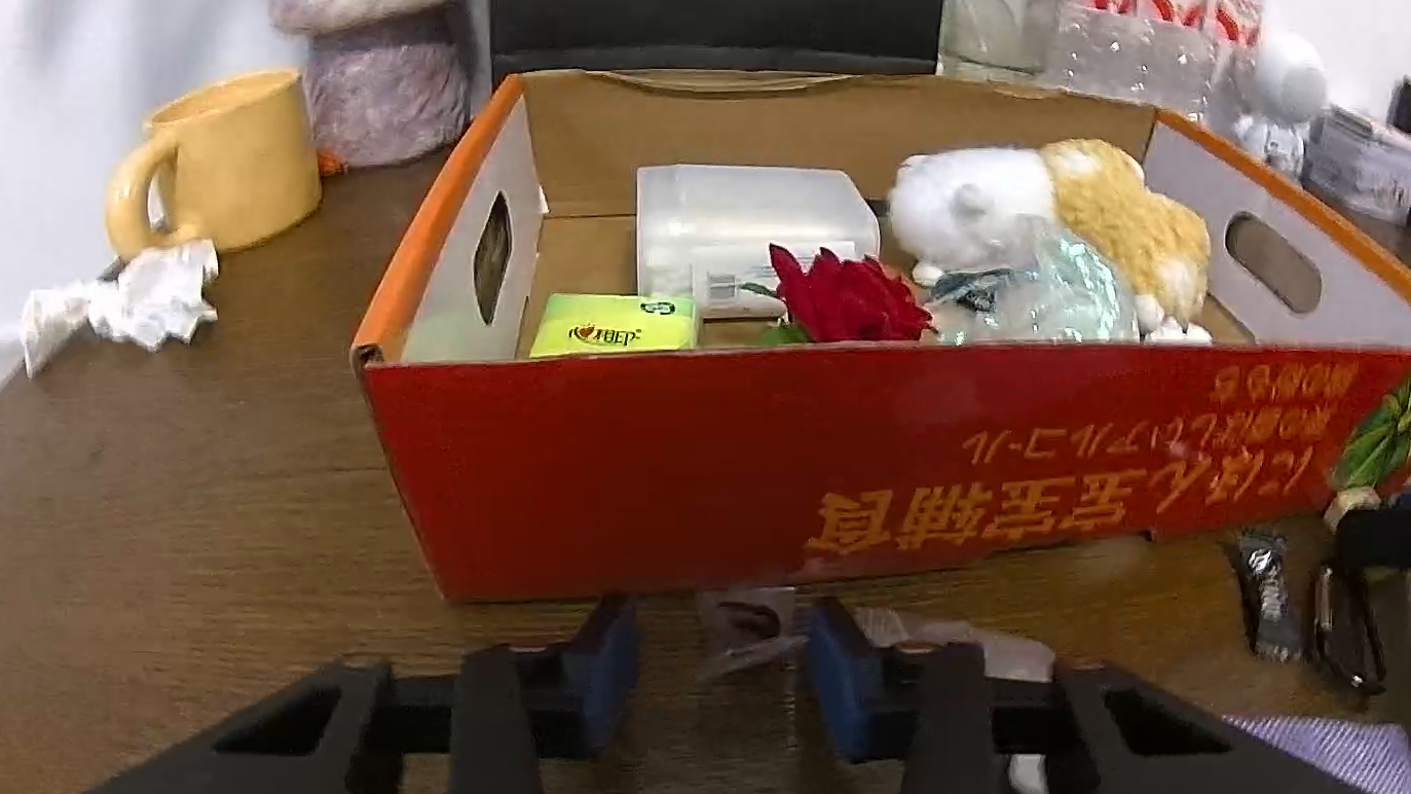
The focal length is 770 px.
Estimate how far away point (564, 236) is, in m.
0.330
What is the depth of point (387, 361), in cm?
12.9
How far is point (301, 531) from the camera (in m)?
0.195
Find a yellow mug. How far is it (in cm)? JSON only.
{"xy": [228, 156], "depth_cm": 31.0}
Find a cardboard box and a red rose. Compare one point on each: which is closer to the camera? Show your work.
Cardboard box: at (726, 463), depth ≈ 15.1 cm
Red rose: at (840, 300), depth ≈ 19.8 cm
Compare the depths: 15.1 < 19.8
Closer to the camera: cardboard box
